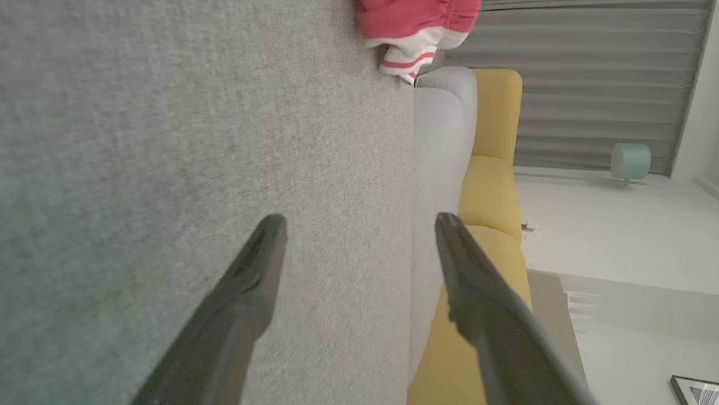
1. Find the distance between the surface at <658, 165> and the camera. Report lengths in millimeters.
3425 mm
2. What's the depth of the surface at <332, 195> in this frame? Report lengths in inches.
7.2 in
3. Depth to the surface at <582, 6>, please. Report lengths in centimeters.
310.9 cm
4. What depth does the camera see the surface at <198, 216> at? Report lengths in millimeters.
108 mm
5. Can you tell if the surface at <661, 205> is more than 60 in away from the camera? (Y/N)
Y
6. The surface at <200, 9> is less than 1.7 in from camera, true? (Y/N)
N
